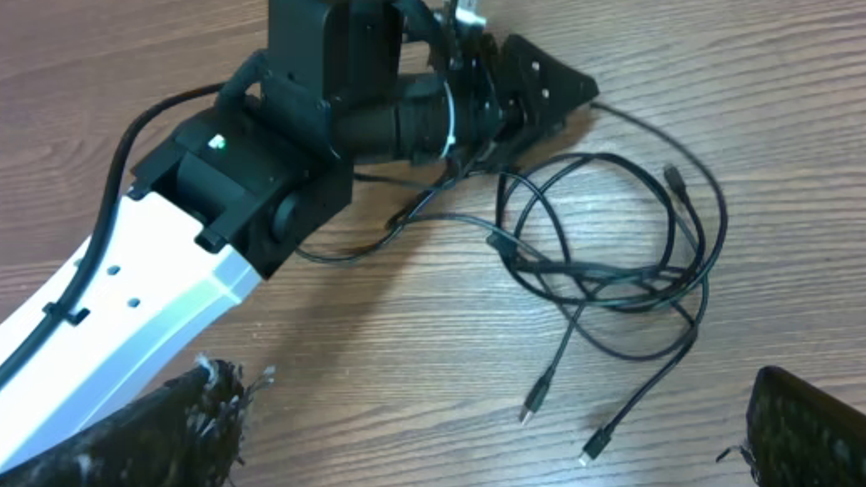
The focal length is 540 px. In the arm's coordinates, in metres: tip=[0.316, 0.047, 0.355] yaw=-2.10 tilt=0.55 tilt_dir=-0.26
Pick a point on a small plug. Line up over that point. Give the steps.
Small plug: at (599, 439)
Where the gripper would land: (576, 277)
Offset right in the image ~ 0.019 m
Offset up in the image ~ -0.129 m
Image right, in the arm's axes = (cos(yaw), sin(yaw)) = (cos(-2.10), sin(-2.10)) = (-0.505, -0.863)
Image up, in the arm's axes = (-sin(yaw), cos(yaw)) = (0.863, -0.505)
Move = offset right * image right + offset up * image up = 0.019 * (-0.505, -0.863) + (-0.129) * (0.863, -0.505) = (-0.121, 0.049) m
New position = tip + move = (0.316, 0.047) + (-0.121, 0.049) = (0.195, 0.096) m
Length of the move = sqrt((-0.121)**2 + 0.049**2) = 0.131 m
Lined up already (within 0.02 m)? 0.131 >= 0.02, so no
